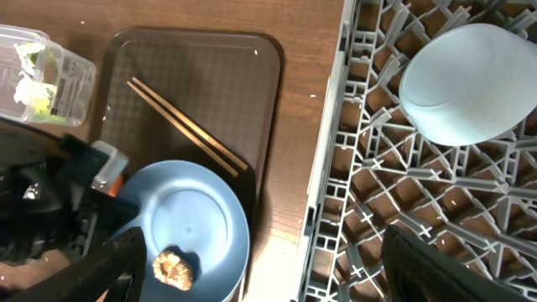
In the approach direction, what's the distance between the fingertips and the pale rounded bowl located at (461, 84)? Around 17.6 cm
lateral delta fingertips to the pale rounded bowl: Right by 17.6 cm
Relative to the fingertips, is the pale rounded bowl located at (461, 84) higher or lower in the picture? Higher
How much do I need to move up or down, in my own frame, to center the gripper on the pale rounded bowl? Up by 2.4 cm
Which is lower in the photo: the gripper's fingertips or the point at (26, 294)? The point at (26, 294)
